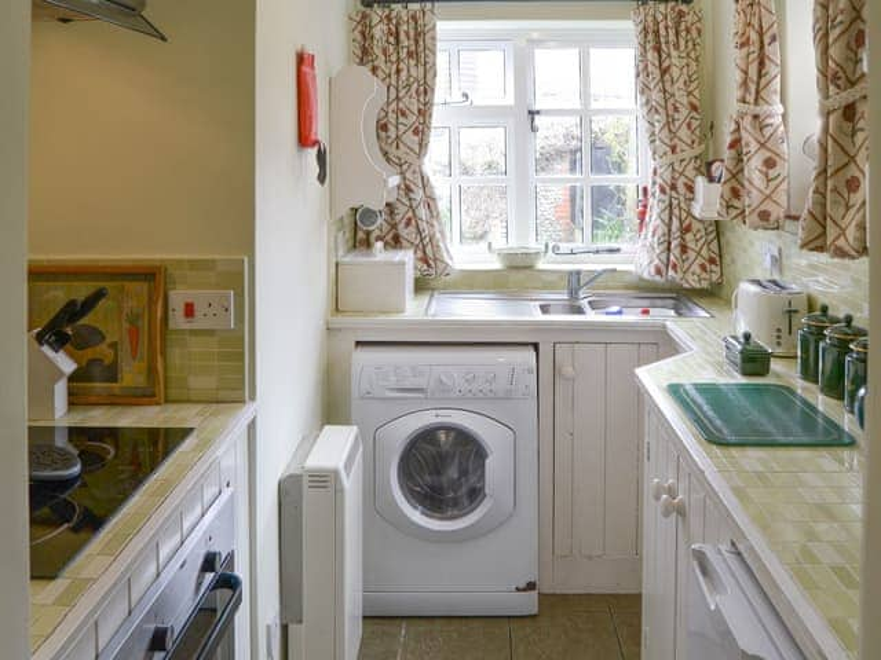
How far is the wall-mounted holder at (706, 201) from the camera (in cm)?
374.5
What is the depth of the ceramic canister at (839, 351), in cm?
240.0
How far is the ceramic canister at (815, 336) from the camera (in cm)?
259.8
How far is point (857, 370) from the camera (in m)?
2.21
